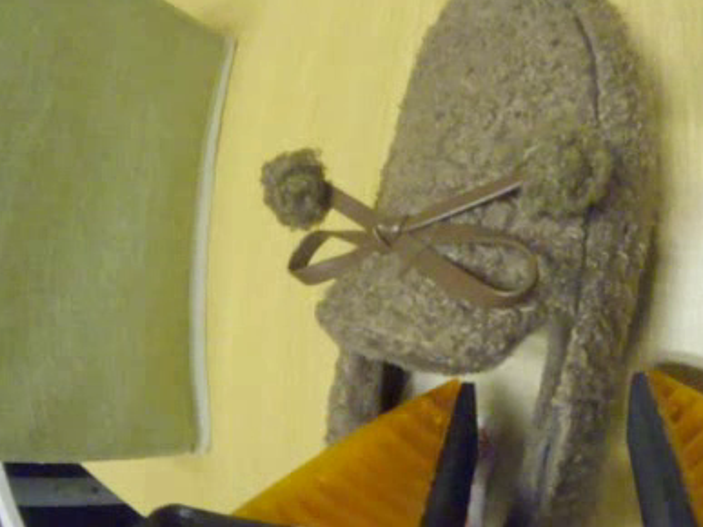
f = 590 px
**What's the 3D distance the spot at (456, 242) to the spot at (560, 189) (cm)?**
2.7

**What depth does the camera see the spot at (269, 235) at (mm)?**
285

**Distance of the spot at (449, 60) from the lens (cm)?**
16.0

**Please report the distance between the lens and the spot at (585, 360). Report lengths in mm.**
127

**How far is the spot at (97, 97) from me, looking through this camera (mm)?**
265

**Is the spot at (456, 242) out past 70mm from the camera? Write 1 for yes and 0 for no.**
1

